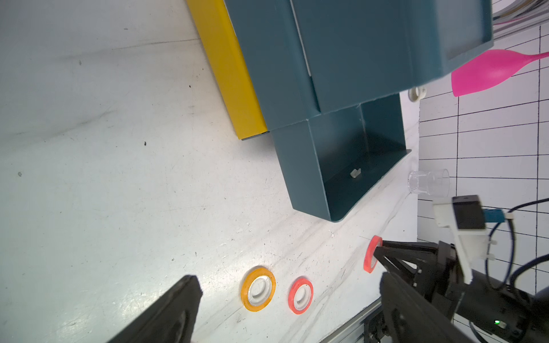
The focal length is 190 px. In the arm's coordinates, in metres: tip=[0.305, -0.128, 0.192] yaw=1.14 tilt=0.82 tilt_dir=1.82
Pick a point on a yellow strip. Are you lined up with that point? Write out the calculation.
Yellow strip: pixel (226, 63)
Spot straight below the gripper: (189, 218)
Gap right in the picture ≈ 0.025 m
Gap up in the picture ≈ 0.161 m
Picture right, in the arm's axes = (cos(yaw), sin(yaw)) = (cos(1.14), sin(1.14)) = (0.418, 0.909)
Picture up, in the arm's axes = (-sin(yaw), cos(yaw)) = (-0.909, 0.418)
Move = gap right × picture right + gap up × picture up = 0.025 × (0.418, 0.909) + 0.161 × (-0.909, 0.418) = (-0.136, 0.090) m
New position = tip + move = (0.305, -0.128) + (-0.136, 0.090) = (0.169, -0.038) m
Distance to move = √((-0.136)² + 0.090²) = 0.163 m
Lined up (within 0.02 m)? 0.163 ≥ 0.02, so no
